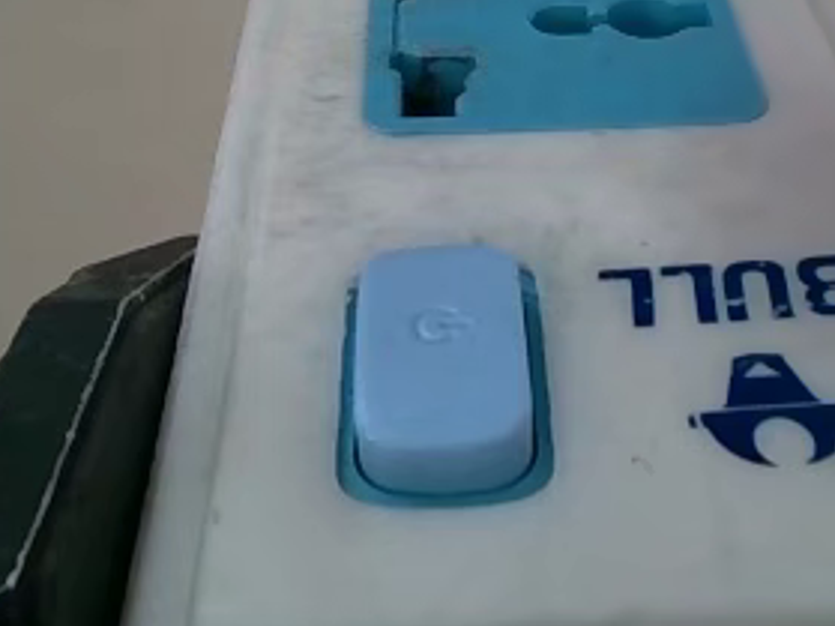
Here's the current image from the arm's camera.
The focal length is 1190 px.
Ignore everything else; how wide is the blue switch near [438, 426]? 1.1cm
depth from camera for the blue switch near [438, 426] 6.8cm
